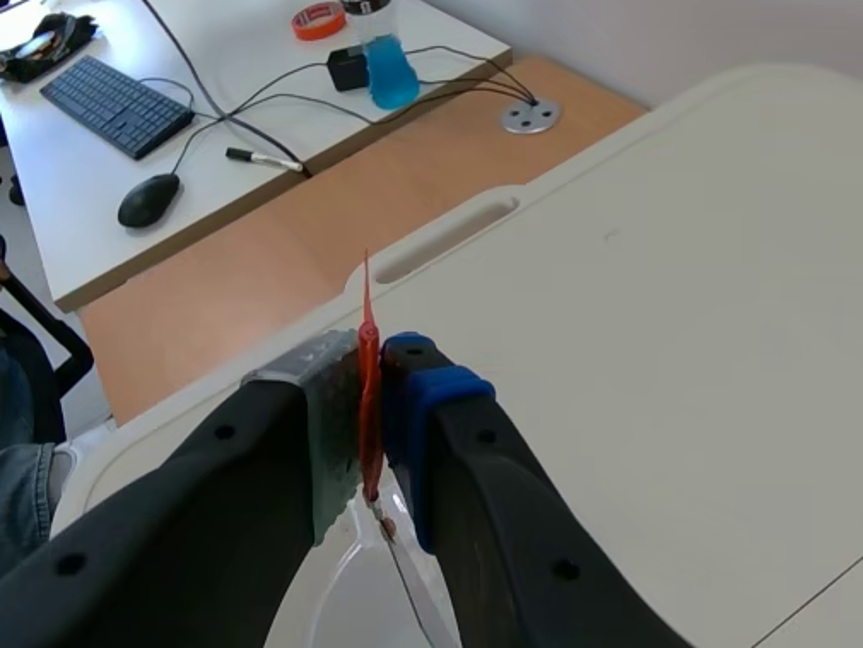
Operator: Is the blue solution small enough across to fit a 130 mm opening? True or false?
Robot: True.
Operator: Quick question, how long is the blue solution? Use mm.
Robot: 96 mm.
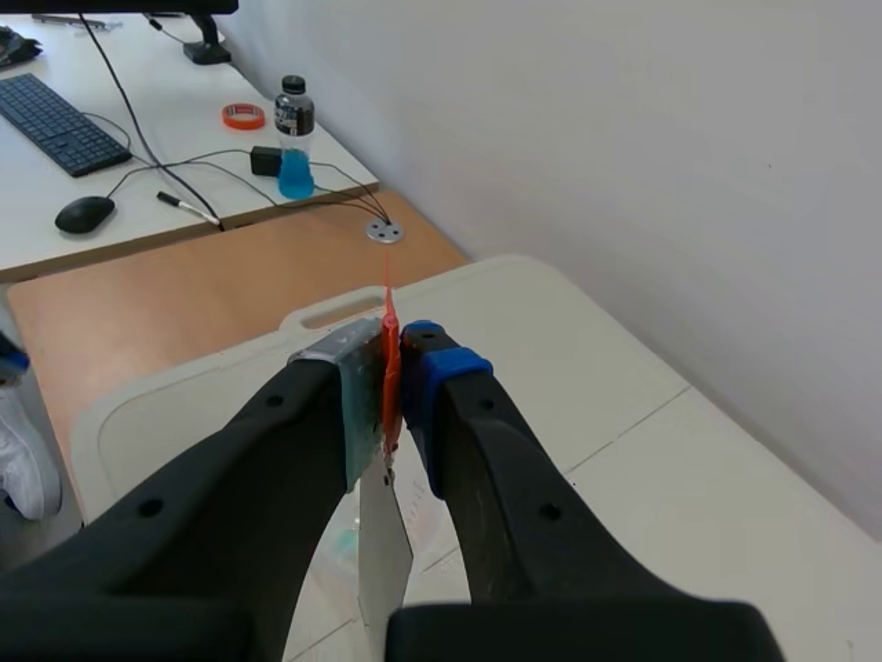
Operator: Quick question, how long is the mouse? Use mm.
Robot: 99 mm.
